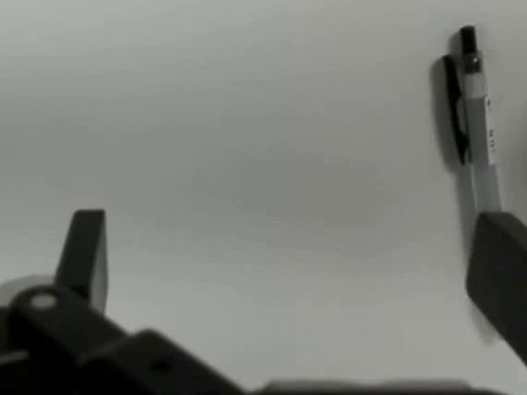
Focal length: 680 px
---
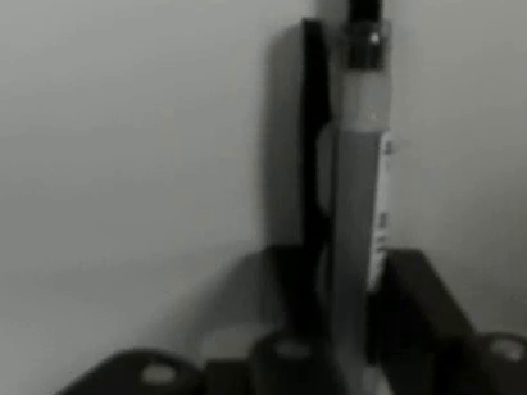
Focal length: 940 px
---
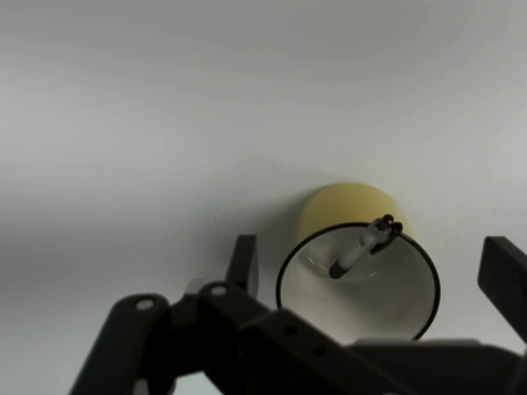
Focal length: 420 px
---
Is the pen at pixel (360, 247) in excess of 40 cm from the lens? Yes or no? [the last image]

no

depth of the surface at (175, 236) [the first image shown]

Close to 33 cm.

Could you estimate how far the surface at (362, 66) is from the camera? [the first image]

The surface at (362, 66) sits about 29 cm away.

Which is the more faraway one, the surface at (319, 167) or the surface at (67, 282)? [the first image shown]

The surface at (319, 167).

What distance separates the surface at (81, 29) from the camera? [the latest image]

That's 29 cm.

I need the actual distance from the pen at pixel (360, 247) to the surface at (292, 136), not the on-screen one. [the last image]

It comes to 10 cm.

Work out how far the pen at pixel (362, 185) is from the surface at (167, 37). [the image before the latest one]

The distance is about 4 cm.

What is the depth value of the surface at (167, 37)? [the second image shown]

Maybe 16 cm.

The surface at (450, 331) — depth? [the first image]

Looks like 34 cm.

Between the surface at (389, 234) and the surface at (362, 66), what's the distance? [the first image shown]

It comes to 8 cm.

